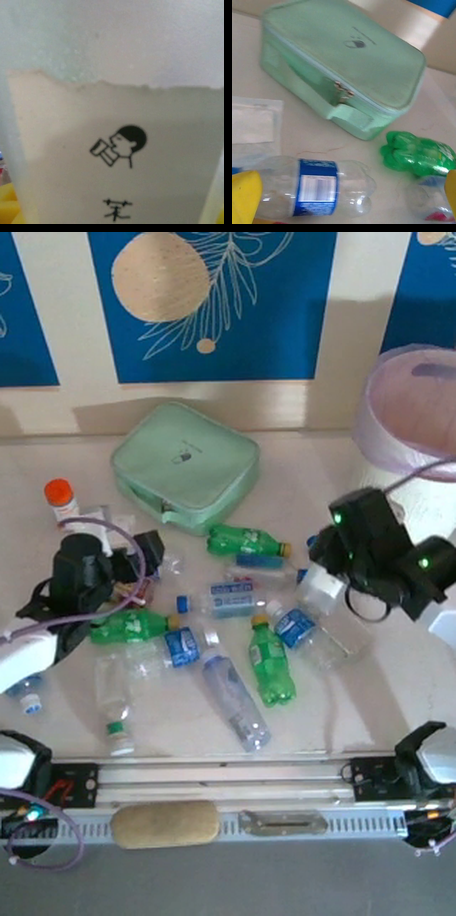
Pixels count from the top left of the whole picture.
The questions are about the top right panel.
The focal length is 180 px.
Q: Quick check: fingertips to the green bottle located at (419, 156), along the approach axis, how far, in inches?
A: Measured along the approach axis, the fingertips are short of the green bottle located at (419, 156) by 5.5 in.
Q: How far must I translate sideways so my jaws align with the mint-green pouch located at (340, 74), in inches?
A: The side-to-side move that centers the gripper on the mint-green pouch located at (340, 74) is 0.6 in left.
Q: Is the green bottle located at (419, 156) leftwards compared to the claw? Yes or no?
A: no
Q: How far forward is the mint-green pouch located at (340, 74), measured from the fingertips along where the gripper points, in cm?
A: To be level with the mint-green pouch located at (340, 74), the gripper must still advance 16.8 cm.
